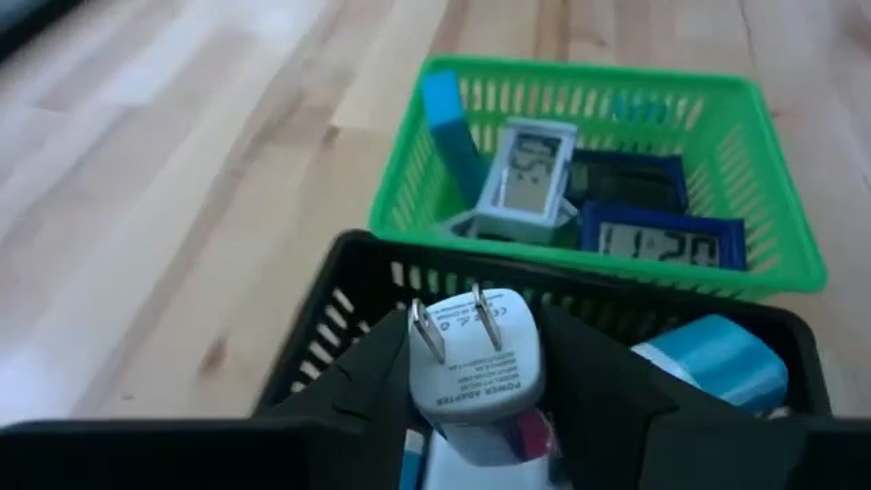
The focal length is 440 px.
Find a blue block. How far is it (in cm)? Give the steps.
Position in the image: (442, 100)
Endpoints: (435, 145), (470, 134)
Size in the image = √((470 - 435)² + (145 - 134)²) = 37 px
Actual size ≈ 1.5 cm
Depth = focal length × actual size / size in the image = 440 × 1.5 / 37 = 17.8 cm
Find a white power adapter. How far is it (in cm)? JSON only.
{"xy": [477, 373], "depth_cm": 8.9}
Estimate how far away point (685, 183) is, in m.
0.214
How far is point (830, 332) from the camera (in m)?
0.186
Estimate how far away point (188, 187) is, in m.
0.251
